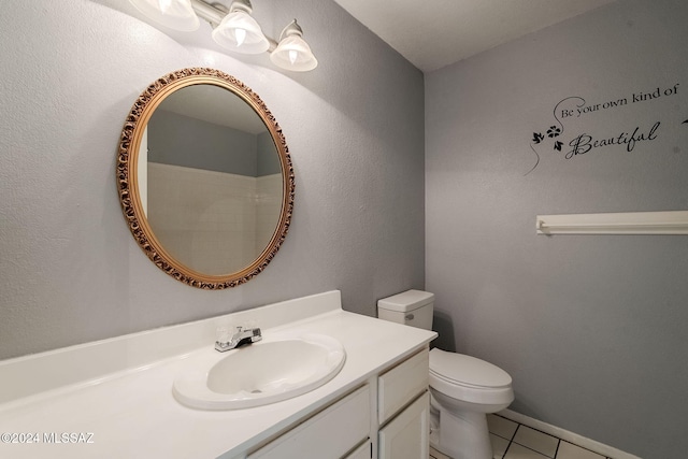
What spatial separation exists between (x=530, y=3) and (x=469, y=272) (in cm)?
157

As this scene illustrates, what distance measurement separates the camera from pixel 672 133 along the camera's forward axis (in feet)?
4.55

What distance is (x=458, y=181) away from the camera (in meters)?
2.05

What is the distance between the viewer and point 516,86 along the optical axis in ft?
5.98

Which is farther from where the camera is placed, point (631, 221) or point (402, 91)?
point (402, 91)

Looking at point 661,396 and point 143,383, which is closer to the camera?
point 143,383

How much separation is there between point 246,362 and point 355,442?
1.43 ft

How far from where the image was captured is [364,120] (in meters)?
1.69

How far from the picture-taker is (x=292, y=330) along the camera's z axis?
1.22 metres

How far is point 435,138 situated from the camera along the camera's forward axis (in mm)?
2170

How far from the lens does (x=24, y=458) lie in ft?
1.77

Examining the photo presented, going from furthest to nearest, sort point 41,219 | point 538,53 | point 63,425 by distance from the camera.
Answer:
point 538,53, point 41,219, point 63,425

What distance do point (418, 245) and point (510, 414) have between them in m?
1.21

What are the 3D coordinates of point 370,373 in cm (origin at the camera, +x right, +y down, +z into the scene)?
(8, 43, 86)

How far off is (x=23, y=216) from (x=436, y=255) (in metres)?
2.09

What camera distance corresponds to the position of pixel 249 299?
3.84ft

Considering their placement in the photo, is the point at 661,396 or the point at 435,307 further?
the point at 435,307

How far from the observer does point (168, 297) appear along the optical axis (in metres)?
0.97

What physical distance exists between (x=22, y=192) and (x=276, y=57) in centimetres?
92

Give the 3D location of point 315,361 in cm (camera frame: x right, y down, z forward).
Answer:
(-10, 48, 106)

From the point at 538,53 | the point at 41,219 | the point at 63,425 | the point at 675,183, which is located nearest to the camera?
the point at 63,425

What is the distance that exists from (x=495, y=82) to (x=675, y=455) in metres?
2.18

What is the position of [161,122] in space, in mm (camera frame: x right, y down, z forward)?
(-601, -354, 953)
